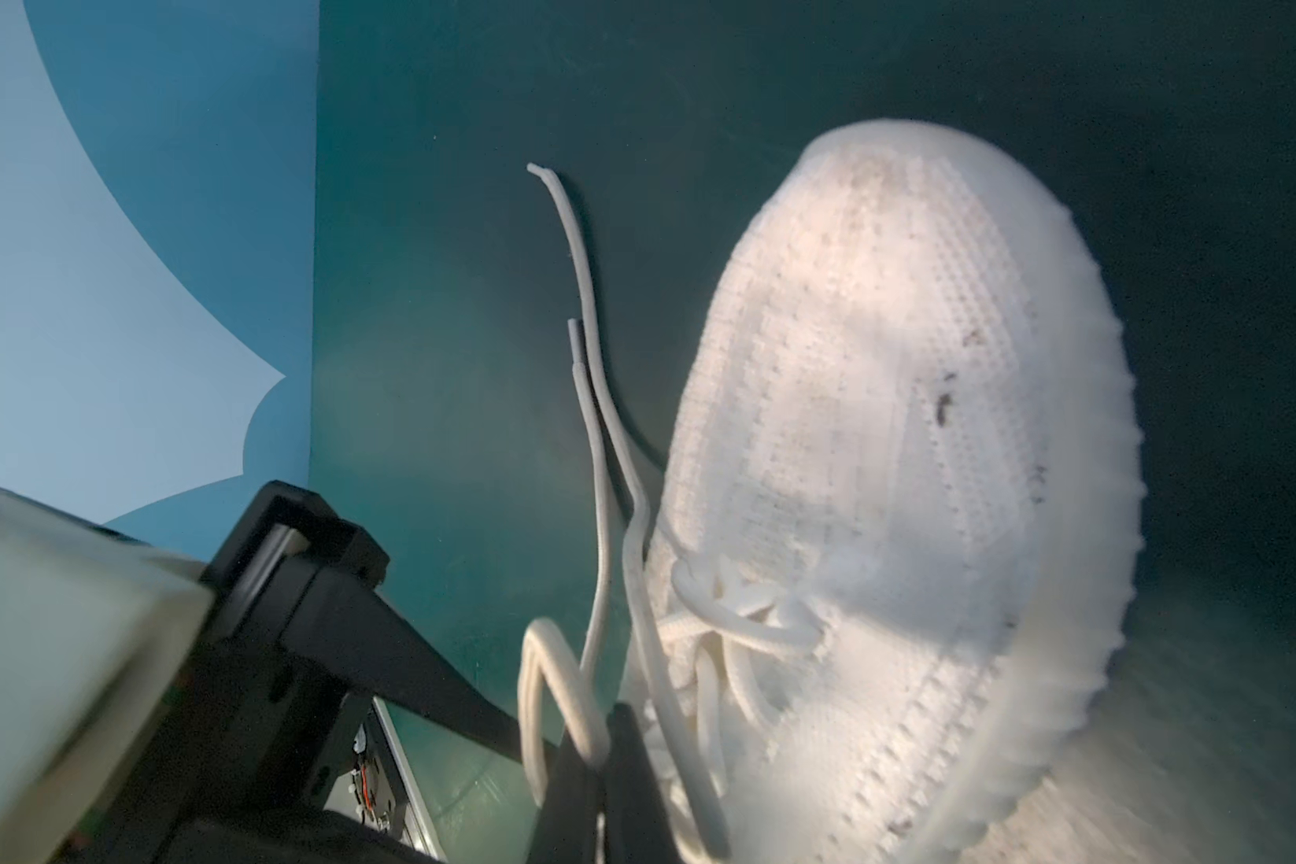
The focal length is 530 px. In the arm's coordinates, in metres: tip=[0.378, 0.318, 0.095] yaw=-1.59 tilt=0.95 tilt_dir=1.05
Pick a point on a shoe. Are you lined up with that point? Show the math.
Shoe: at (886, 581)
Spot straight below the gripper: (709, 671)
Error right in the image: about 0.031 m
Error up in the image: about 0.025 m
Image right, in the arm's axes = (cos(yaw), sin(yaw)) = (cos(-1.59), sin(-1.59)) = (-0.019, -1.000)
Image up, in the arm's axes = (-sin(yaw), cos(yaw)) = (1.000, -0.019)
Move = error right * image right + error up * image up = 0.031 * (-0.019, -1.000) + 0.025 * (1.000, -0.019) = (0.024, -0.031) m
Target = tip + move = (0.378, 0.318) + (0.024, -0.031) = (0.402, 0.287) m
Distance to move = sqrt(0.024^2 + (-0.031)^2) = 0.039 m
Lined up (within 0.02 m)? 0.039 >= 0.02, so no
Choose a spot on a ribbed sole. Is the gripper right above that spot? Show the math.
Ribbed sole: at (1043, 686)
Spot straight below the gripper: (709, 671)
Error right in the image: about 0.052 m
Error up in the image: about 0.010 m (as if seen from straight overhead; perspective puts the point's pixel below the landing spot)
Image right, in the arm's axes = (cos(yaw), sin(yaw)) = (cos(-1.59), sin(-1.59)) = (-0.019, -1.000)
Image up, in the arm's axes = (-sin(yaw), cos(yaw)) = (1.000, -0.019)
Move = error right * image right + error up * image up = 0.052 * (-0.019, -1.000) + 0.010 * (1.000, -0.019) = (0.009, -0.052) m
Target = tip + move = (0.378, 0.318) + (0.009, -0.052) = (0.387, 0.266) m
Distance to move = sqrt(0.009^2 + (-0.052)^2) = 0.053 m
Lined up (within 0.02 m)? 0.053 >= 0.02, so no
